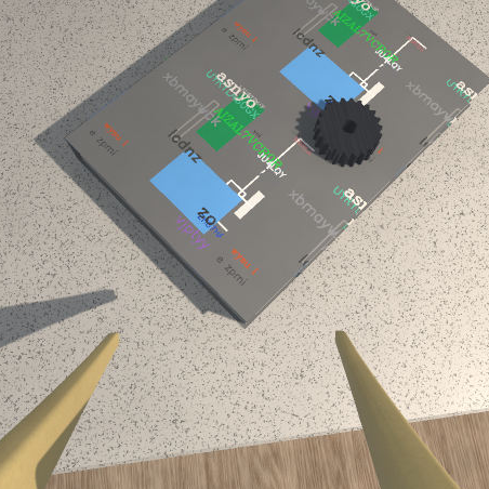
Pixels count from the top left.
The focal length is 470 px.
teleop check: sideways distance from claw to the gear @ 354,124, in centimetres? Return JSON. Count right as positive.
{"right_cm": 6.3}
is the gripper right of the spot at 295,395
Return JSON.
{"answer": false}
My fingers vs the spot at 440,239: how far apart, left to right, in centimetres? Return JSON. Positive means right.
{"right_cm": 11.9}
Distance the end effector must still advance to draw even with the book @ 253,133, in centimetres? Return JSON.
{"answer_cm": 12.8}
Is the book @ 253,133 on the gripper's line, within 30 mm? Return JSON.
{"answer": false}
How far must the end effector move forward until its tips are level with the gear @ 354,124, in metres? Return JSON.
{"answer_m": 0.123}
